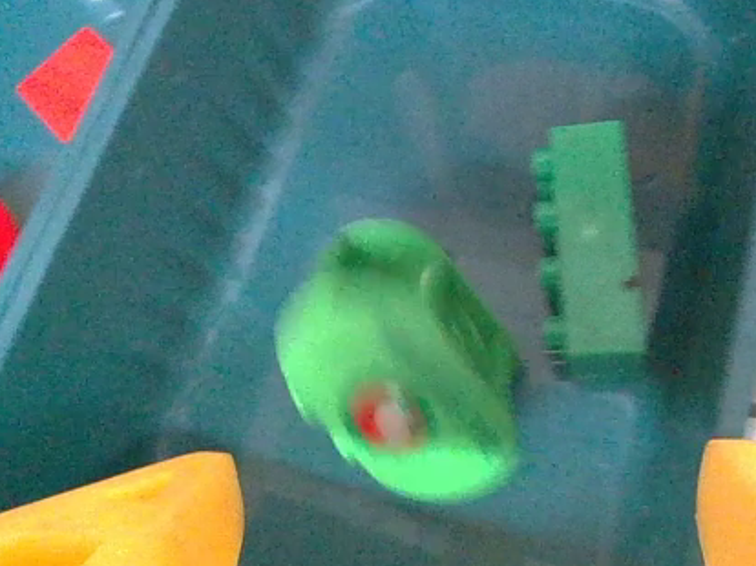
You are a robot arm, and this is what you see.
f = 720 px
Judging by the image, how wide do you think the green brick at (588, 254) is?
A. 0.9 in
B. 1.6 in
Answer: A. 0.9 in
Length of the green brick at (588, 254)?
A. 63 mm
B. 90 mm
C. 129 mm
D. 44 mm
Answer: A. 63 mm
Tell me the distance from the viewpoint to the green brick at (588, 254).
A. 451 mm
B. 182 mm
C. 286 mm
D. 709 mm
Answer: B. 182 mm
